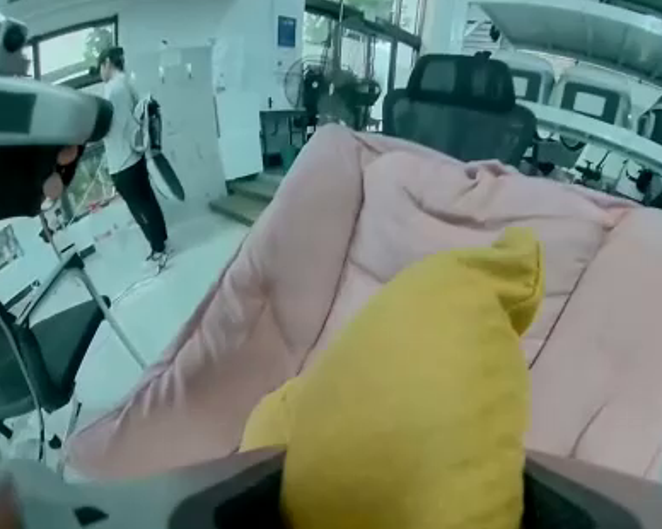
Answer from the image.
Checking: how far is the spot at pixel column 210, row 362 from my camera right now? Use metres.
The camera is 0.389 m from the spot at pixel column 210, row 362.
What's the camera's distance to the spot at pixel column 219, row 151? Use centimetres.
I'd say 322.3 cm.
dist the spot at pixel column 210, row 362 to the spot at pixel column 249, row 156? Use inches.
I get 141.7 in.
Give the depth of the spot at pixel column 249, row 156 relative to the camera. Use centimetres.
It's 349.4 cm away.
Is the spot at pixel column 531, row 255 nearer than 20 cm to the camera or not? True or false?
True.
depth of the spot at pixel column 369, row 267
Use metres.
Looks like 0.439 m.
